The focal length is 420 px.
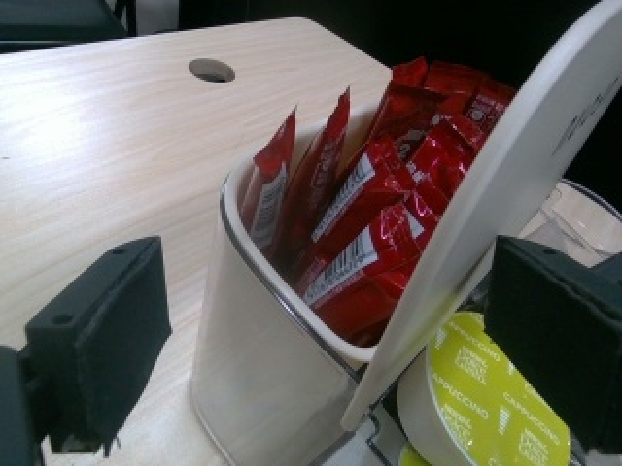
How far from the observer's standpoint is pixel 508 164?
7.3 cm

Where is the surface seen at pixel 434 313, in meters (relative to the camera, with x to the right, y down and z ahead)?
(0.025, 0.016, 0.087)

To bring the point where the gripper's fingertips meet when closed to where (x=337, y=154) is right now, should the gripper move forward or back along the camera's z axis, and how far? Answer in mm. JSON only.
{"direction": "forward", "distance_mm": 25}

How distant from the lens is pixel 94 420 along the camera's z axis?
6.6 centimetres

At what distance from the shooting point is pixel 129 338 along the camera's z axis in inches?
3.08

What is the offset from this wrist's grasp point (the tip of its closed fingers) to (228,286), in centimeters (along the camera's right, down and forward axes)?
(-2.8, 0.9, 1.4)

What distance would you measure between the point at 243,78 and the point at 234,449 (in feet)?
1.23

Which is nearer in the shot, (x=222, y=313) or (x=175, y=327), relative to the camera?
(x=222, y=313)

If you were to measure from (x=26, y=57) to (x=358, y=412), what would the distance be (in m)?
0.42

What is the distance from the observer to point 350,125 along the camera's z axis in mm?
173

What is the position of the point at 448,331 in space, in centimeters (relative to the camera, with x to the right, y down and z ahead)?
(4.4, 3.2, 14.0)

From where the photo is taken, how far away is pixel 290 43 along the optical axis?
1.782 ft

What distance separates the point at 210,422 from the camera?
7.68 inches

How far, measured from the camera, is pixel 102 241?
258 mm

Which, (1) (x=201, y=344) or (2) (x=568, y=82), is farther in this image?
(1) (x=201, y=344)

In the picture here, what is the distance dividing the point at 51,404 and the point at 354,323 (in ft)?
0.26

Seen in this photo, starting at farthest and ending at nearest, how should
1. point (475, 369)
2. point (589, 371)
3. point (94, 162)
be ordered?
point (94, 162) → point (475, 369) → point (589, 371)

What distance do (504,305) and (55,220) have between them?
265 mm

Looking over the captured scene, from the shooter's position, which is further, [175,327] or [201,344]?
[175,327]

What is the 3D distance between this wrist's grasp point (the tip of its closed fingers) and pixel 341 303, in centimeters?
1.7

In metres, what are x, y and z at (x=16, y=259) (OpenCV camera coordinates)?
(-0.170, 0.015, 0.231)

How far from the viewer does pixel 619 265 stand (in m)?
0.17

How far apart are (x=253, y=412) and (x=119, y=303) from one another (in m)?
0.10

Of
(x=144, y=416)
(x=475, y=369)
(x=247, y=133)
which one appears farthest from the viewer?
(x=247, y=133)

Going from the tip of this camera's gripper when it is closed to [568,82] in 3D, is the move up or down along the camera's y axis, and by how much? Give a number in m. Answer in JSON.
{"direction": "up", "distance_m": 0.031}

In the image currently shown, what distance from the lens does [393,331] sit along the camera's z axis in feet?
0.27

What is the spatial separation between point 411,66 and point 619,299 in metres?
0.14
